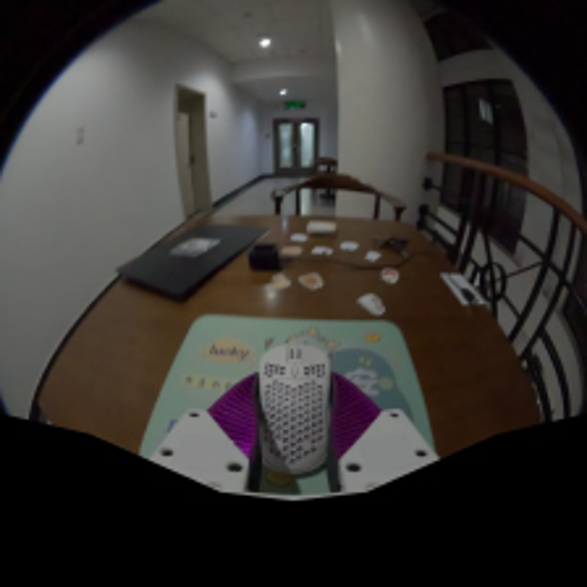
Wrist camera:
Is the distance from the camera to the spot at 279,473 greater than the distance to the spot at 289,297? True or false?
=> False.
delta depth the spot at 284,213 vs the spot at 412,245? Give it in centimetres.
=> 296
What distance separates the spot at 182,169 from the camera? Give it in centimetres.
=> 276
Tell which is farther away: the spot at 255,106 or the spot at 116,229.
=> spot at 255,106
